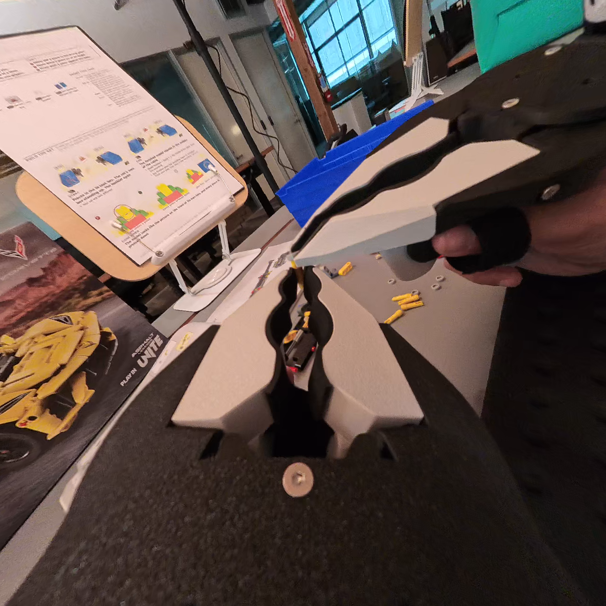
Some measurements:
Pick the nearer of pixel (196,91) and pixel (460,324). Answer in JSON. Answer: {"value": "pixel (460,324)"}
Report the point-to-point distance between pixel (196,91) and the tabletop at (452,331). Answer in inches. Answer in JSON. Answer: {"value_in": 207.4}
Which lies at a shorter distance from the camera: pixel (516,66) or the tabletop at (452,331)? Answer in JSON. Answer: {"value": "pixel (516,66)"}
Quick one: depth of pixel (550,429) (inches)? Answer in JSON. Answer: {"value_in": 5.0}
